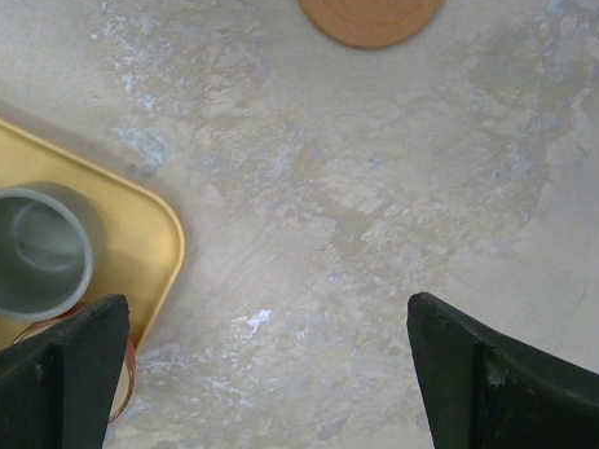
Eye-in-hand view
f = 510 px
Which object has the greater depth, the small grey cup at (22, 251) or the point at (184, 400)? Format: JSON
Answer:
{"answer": "point at (184, 400)"}
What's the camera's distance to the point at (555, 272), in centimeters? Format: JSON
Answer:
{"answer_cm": 34.4}
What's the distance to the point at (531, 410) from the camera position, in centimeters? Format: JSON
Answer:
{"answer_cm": 8.1}
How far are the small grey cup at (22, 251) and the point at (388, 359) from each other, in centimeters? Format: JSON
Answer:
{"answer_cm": 23.6}
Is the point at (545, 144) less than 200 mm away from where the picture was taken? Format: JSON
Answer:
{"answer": false}
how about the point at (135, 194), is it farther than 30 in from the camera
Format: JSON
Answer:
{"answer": false}
